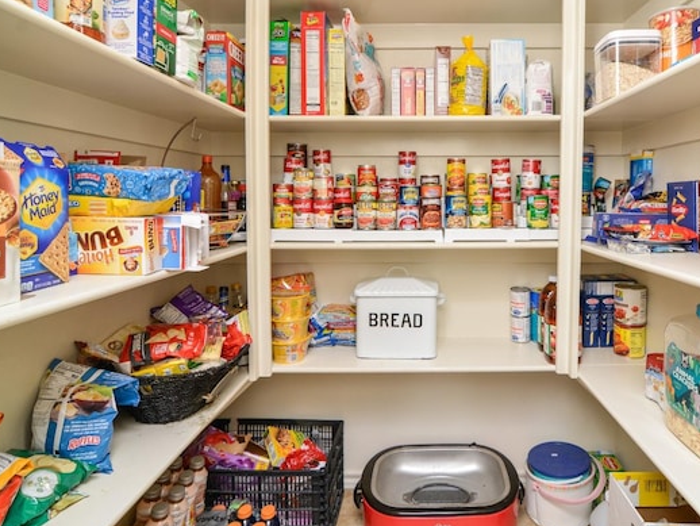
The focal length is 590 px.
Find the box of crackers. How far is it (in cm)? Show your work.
Pixel: (42, 217)
Opposite edges: (38, 145), (45, 287)
Size in pixels = sqrt((45 - 38)^2 + (287 - 145)^2) = 142 px
True size ≈ 20.9 cm
Distance from the camera = focal length * true size / size in pixels = 590 * 20.9 / 142 = 86.8 cm
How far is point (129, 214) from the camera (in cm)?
99.4
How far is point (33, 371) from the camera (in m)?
1.041
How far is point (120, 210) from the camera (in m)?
0.983
